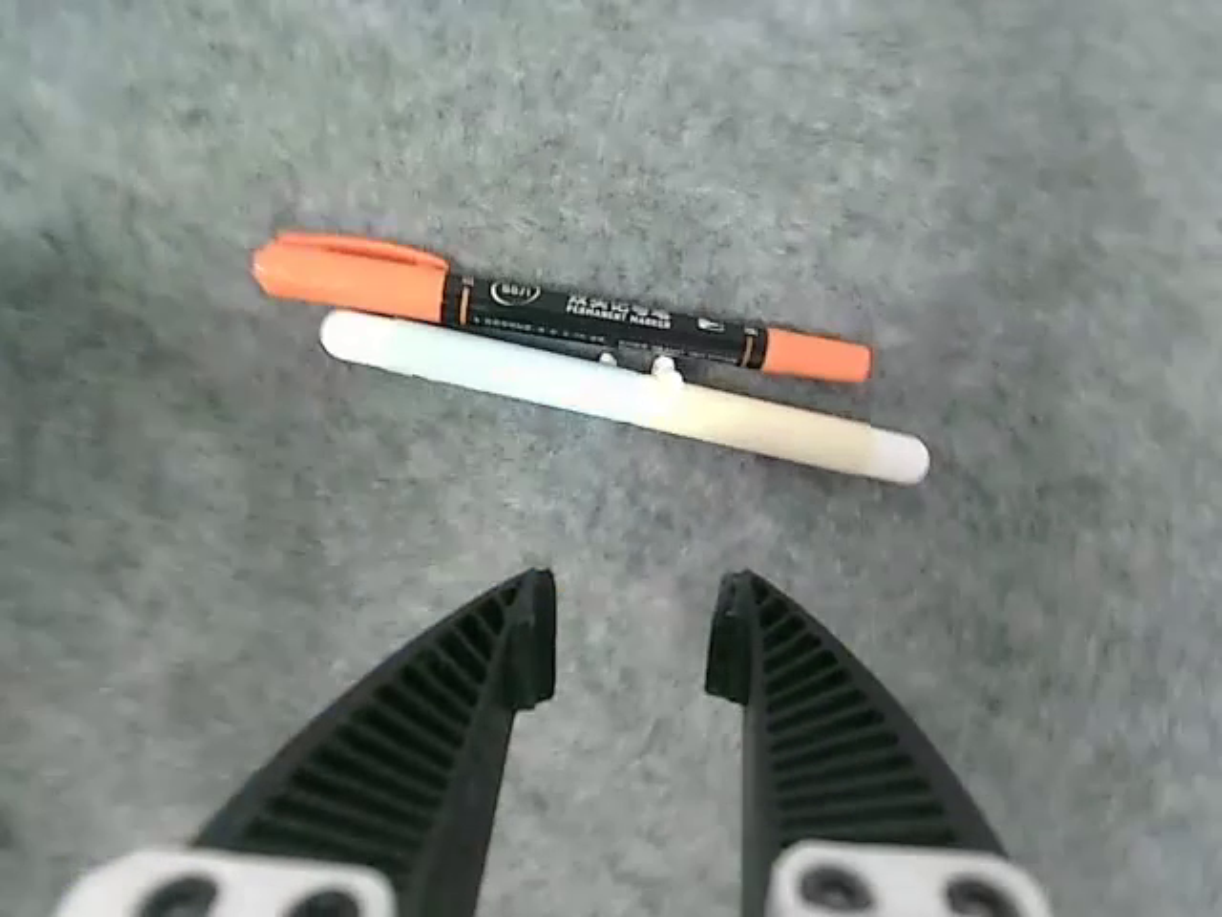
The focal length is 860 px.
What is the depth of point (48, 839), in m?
0.192
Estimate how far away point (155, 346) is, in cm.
19.8
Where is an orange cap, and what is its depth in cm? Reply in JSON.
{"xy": [367, 276], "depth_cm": 19.4}
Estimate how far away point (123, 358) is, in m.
0.197
